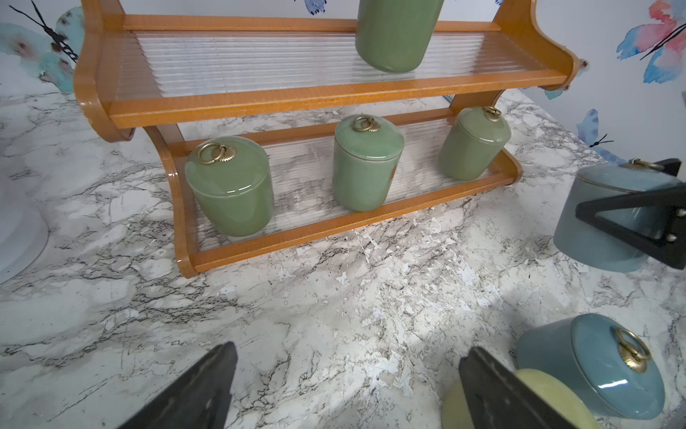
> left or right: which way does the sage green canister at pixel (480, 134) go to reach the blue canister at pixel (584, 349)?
Right
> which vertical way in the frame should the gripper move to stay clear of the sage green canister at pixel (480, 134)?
Down
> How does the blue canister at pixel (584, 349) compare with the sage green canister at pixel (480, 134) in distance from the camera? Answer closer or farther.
Closer
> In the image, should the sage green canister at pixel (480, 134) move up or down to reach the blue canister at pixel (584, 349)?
Down
